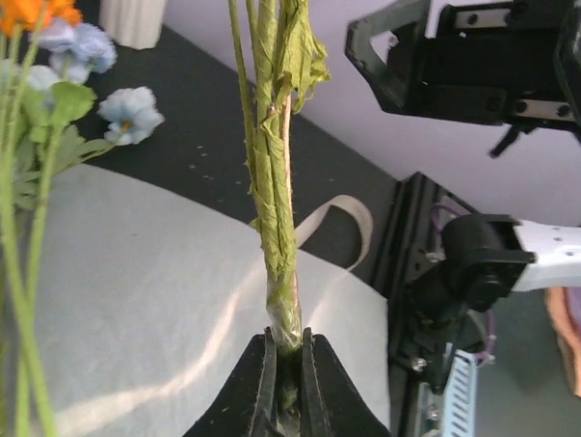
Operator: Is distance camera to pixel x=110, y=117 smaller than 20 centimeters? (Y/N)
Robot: N.
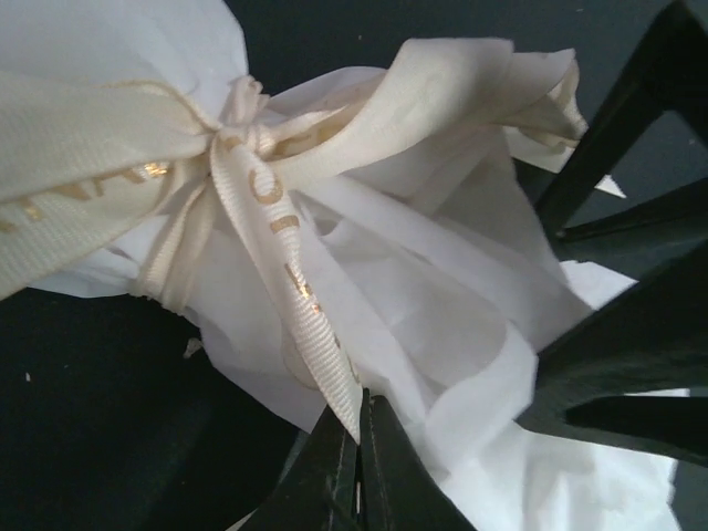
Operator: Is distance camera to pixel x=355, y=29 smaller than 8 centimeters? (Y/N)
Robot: N.
